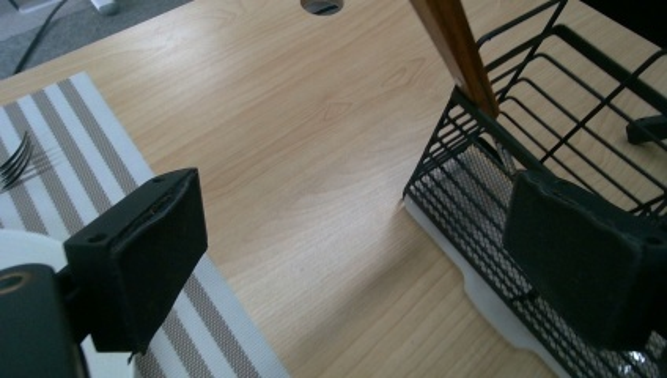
Q1. For the slanted handle at [456, 48] and the spot at [243, 241], whose distance to the camera is larger?
A1. The spot at [243, 241].

Q2. The spot at [342, 54] and the spot at [361, 263]: which is further from the camera?
A2. The spot at [342, 54].

Q3. What's the depth of the spot at [213, 60] in this frame? Give it in mm.
A3. 336 millimeters.

Q4. Report the depth value at the spot at [197, 140]. Give it in mm.
A4. 293 millimeters.

Q5. The spot at [142, 114] is how far from the camera? Give it in mm.
A5. 303 millimeters.

Q6. Determine whether the spot at [342, 92] is located at a distance greater than 600 millimeters from the camera. (yes/no)
A6. No.

